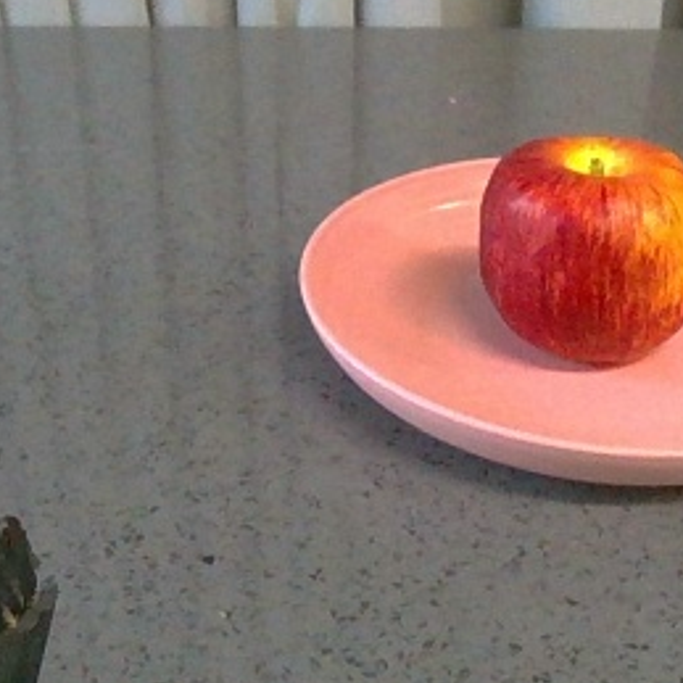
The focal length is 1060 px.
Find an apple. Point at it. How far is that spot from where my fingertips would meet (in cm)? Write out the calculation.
Where the fingertips would meet: pixel (455, 532), depth ≈ 10.2 cm
Apple: pixel (589, 217), depth ≈ 29.6 cm
Ahead = object depth - fingertip depth = 29.6 - 10.2 = 19.4 cm
Right of the fingertips ≈ 5.5 cm
Down from the fingertips ≈ -4.7 cm
Distance = sqrt(ahead^2 + right^2 + down^2) = sqrt(19.4^2 + 5.5^2 + (-4.7)^2) = 20.7 cm
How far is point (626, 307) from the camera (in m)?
0.30
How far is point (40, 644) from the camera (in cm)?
9.9
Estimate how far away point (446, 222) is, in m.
0.41
